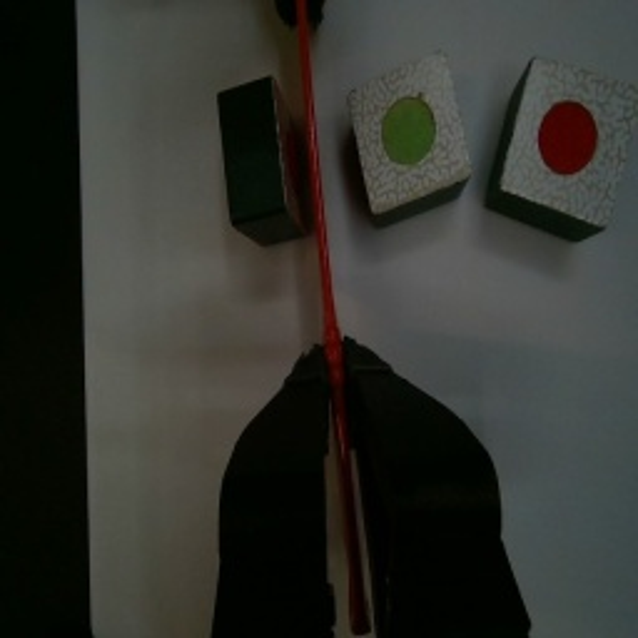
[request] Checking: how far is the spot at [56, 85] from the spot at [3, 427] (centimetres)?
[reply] 11.2 centimetres
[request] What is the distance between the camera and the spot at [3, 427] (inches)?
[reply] 6.6 inches
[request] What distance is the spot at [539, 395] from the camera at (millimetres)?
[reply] 138 millimetres
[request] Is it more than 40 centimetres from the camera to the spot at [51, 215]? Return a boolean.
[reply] false
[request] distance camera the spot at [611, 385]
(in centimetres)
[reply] 13.5 centimetres
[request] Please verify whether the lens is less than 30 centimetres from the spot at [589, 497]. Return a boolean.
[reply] true
